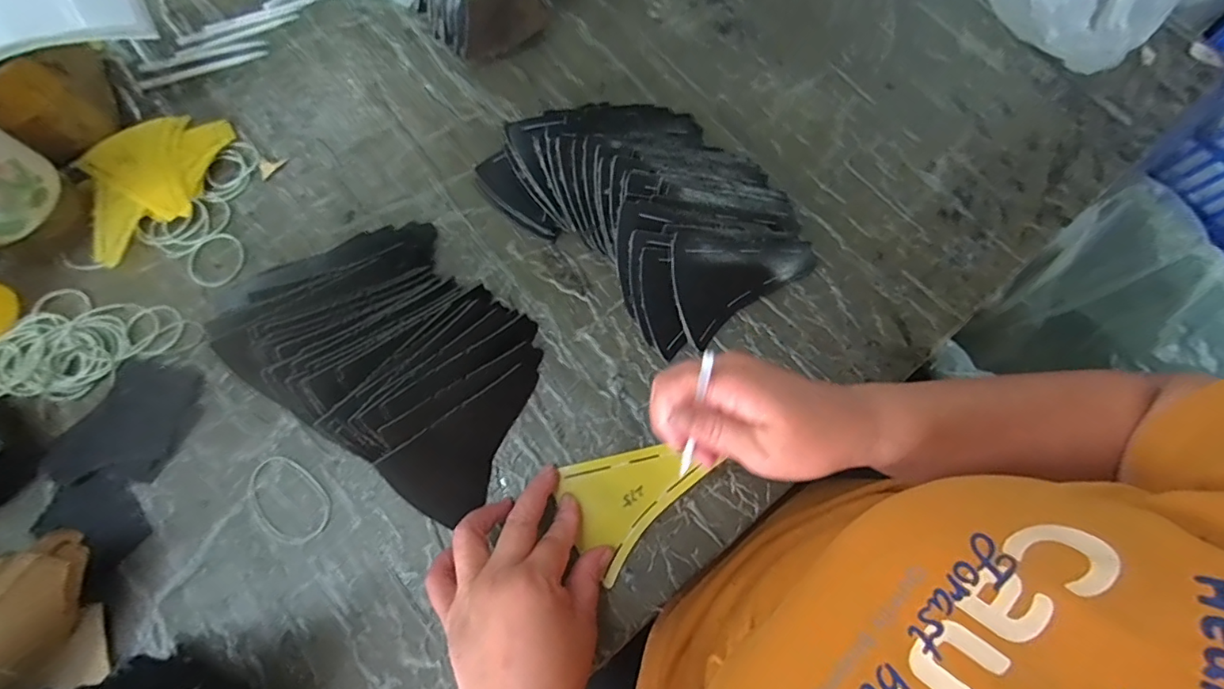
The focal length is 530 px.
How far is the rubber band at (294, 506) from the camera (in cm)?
38.0
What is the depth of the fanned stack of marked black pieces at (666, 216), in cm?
42.8
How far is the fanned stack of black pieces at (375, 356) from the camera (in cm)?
38.2
